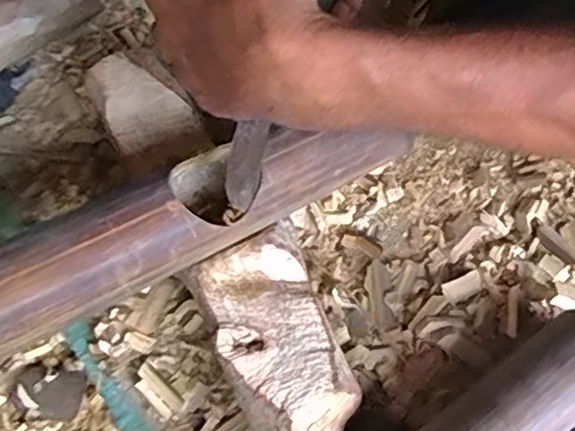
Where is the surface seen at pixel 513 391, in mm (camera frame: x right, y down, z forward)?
(140, 107, 371)

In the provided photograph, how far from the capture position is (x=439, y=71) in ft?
0.777

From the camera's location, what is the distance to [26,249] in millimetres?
376

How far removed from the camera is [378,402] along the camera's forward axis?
0.428 meters

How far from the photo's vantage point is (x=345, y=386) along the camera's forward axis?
39.4 cm

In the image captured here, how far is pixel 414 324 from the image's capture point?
1.450ft

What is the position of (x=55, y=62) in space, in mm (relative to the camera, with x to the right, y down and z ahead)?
(-209, -142, 586)

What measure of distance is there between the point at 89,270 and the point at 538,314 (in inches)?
12.12

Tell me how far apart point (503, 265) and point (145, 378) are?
27.2 centimetres

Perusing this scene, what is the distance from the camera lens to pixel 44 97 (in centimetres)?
57.2

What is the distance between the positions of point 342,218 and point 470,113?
25.2cm

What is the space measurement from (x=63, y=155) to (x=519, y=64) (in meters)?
0.418

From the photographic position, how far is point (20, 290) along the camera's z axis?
369mm

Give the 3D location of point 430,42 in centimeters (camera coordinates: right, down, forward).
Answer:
(5.8, -7.0, 23.9)

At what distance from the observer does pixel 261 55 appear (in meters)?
0.249

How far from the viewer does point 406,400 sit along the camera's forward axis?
0.426 metres
